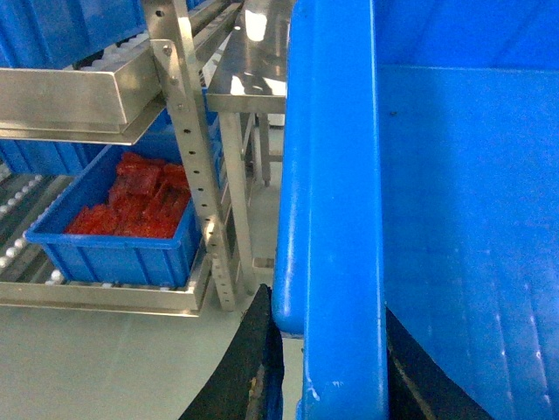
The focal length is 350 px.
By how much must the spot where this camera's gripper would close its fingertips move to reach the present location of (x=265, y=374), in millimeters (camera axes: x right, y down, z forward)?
(-14, 12, -22)

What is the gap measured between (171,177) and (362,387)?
111.9cm

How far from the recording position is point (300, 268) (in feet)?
0.241

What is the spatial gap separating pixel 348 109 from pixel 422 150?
0.658 ft

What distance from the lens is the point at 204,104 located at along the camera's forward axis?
2.300ft

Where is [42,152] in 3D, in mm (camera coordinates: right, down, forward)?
(-805, -217, 1147)

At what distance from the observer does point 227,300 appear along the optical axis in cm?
111.2

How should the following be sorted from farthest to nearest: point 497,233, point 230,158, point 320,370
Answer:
point 230,158 → point 497,233 → point 320,370

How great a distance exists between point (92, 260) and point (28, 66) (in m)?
0.503

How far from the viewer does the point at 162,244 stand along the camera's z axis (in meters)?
0.803

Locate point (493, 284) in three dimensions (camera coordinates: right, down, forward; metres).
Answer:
(0.132, 0.042, 0.225)

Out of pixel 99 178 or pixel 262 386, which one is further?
pixel 99 178

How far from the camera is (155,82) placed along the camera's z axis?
0.585 metres

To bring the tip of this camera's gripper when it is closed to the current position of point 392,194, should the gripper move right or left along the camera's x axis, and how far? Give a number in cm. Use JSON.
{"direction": "right", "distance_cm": 6.5}

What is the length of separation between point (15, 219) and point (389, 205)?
1.239 meters

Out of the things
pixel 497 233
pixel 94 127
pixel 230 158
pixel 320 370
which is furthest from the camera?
pixel 230 158

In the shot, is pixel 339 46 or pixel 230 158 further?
pixel 230 158

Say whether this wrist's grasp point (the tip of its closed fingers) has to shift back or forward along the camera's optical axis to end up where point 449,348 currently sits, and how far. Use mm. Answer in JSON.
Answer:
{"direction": "forward", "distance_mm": 111}

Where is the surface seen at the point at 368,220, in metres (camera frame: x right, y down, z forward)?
(0.016, 0.000, 0.071)

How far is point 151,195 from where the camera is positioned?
3.444 ft

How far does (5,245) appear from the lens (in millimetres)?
1015

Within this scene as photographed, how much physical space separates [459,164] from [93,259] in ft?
2.782

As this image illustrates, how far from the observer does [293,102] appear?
0.271 ft

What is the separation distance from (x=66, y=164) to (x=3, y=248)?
12.67 inches

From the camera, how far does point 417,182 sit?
25.1 centimetres

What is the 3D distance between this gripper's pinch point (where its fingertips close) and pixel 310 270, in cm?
3.2

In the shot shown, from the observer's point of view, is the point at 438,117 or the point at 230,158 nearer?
the point at 438,117
